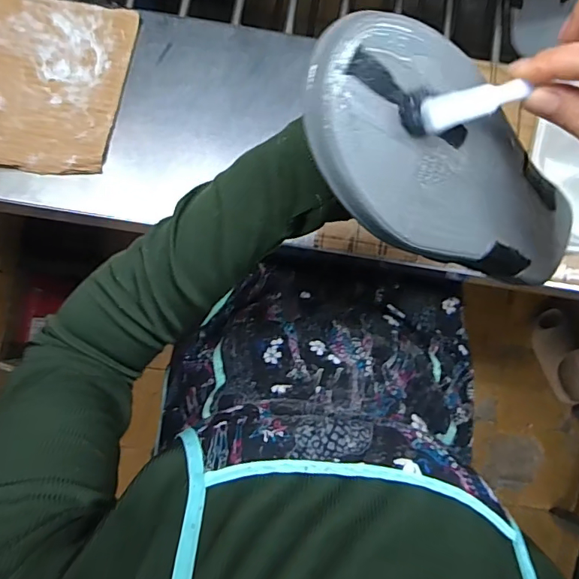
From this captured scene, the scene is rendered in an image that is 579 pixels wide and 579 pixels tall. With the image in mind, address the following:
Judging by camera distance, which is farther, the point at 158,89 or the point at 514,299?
the point at 514,299

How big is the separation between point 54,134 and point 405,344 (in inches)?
17.01

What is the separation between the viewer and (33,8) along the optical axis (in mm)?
510

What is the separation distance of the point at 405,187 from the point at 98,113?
0.397 m

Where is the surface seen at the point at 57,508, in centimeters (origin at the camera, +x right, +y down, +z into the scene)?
(-10.6, 10.0, 21.8)

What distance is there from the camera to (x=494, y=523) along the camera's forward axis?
0.260 meters

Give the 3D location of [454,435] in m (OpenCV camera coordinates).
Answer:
(0.175, 0.154, 0.493)

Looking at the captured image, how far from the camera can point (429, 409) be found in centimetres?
49.8

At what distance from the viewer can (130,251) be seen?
0.334 meters

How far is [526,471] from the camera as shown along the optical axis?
1.245 metres

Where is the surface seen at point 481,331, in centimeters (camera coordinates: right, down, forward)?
(53.5, 11.7, 129.6)

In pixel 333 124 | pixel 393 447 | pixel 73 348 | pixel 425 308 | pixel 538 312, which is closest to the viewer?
pixel 333 124

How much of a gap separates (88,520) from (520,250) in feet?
0.967

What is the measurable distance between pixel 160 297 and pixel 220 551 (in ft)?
0.560

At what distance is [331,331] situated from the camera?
482 millimetres

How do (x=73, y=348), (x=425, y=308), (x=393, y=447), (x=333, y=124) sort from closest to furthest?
(x=333, y=124)
(x=393, y=447)
(x=73, y=348)
(x=425, y=308)

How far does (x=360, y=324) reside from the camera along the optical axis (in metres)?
0.502

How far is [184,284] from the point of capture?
320 mm

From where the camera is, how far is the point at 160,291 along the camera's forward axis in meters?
0.322

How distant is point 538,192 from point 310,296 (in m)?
0.329

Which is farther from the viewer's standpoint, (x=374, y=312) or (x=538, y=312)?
(x=538, y=312)

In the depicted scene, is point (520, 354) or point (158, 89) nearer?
point (158, 89)

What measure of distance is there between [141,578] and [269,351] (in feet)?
0.974
